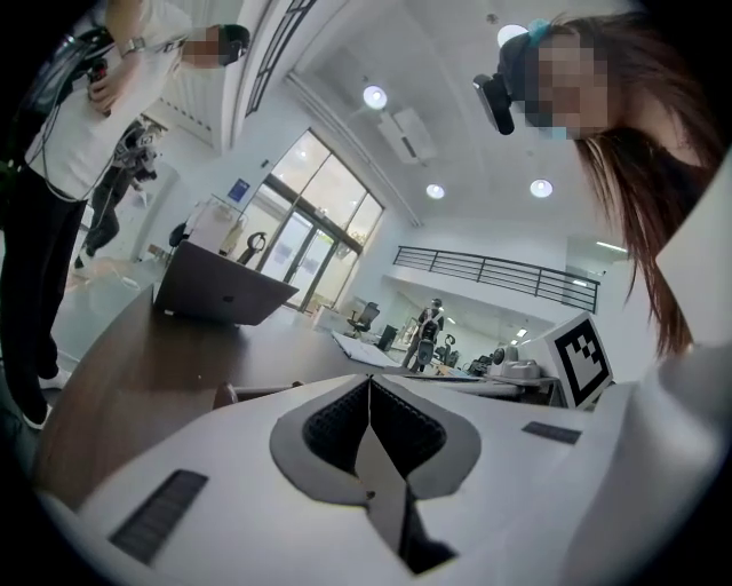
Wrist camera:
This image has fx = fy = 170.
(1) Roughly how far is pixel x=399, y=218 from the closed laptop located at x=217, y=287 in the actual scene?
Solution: 5.99 m
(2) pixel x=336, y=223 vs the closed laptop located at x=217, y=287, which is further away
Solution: pixel x=336, y=223
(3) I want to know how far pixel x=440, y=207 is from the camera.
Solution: 5.16 m
